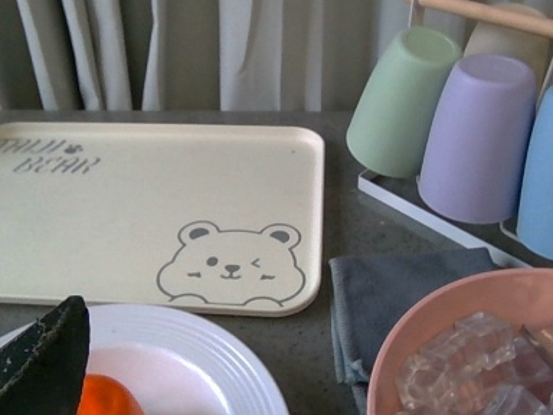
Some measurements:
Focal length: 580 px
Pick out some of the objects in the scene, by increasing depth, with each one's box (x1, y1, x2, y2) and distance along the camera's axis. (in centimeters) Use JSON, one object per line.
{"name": "clear plastic ice cube", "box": [395, 354, 454, 412], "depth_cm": 27.4}
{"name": "clear plastic ice cube", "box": [416, 327, 477, 373], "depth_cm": 29.1}
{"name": "clear plastic ice cube", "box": [455, 311, 514, 370], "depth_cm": 29.7}
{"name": "purple cup", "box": [418, 53, 537, 223], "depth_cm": 38.2}
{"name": "dark gray cloth", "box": [328, 248, 495, 415], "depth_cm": 41.1}
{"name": "green cup", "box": [347, 26, 461, 177], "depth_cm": 44.9}

